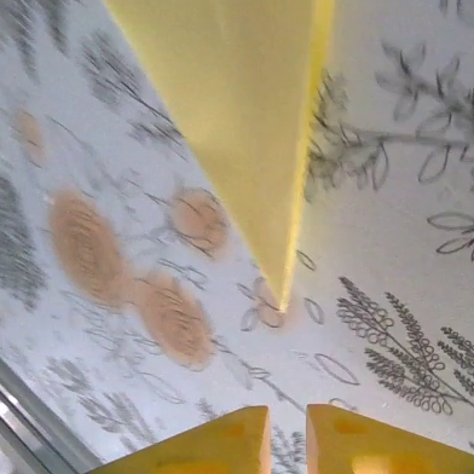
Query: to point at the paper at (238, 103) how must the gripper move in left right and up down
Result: left: 1.0 centimeters, up: 5.7 centimeters
